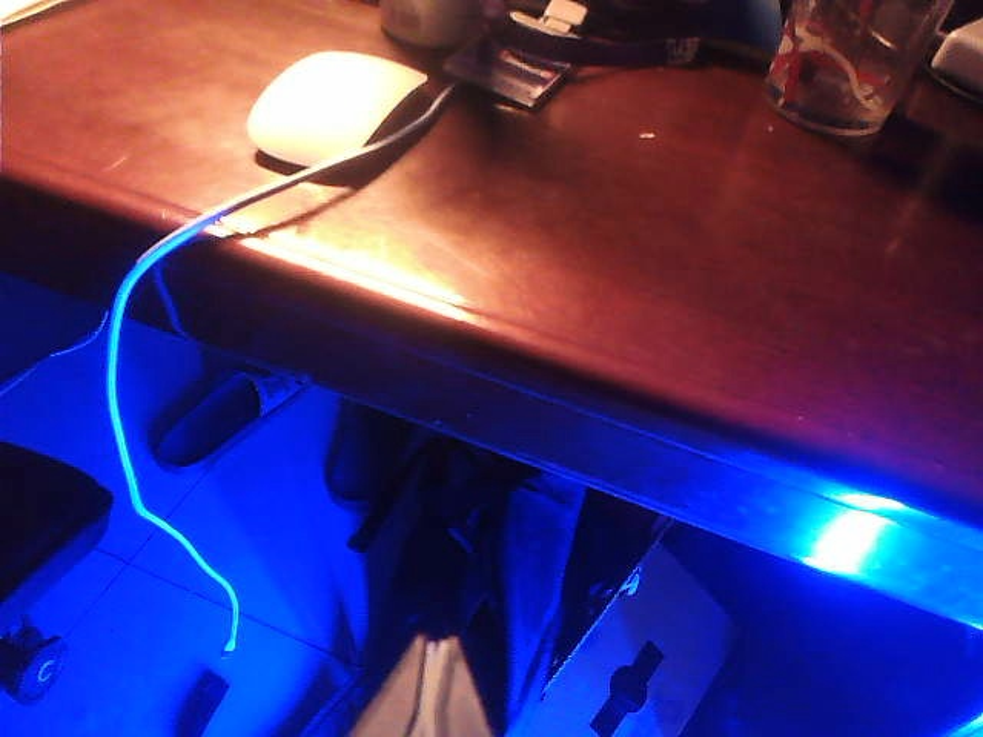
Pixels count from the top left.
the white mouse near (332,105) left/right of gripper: Left.
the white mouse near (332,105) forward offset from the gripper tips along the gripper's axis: 28.7cm.
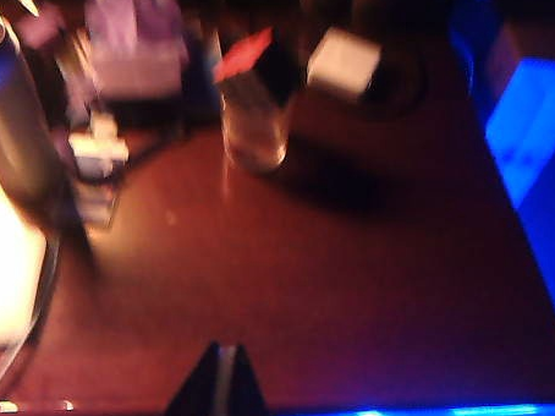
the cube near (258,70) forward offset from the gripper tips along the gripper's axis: 43.0cm.
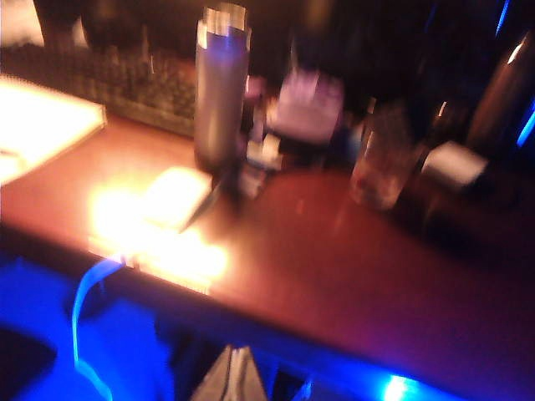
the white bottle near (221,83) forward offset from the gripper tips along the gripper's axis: 43.0cm.
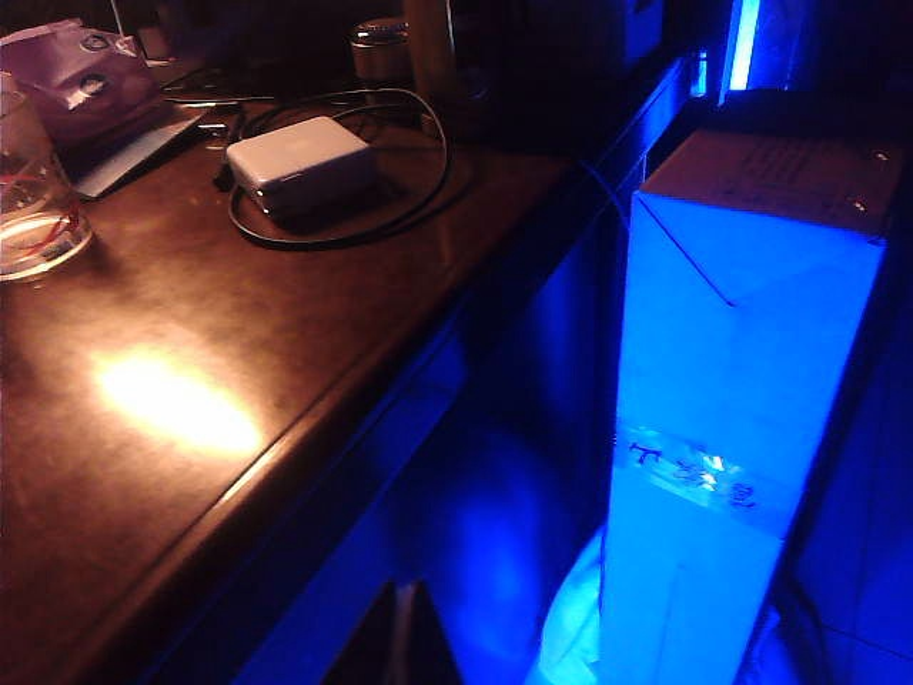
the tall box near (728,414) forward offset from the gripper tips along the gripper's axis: 23.7cm.
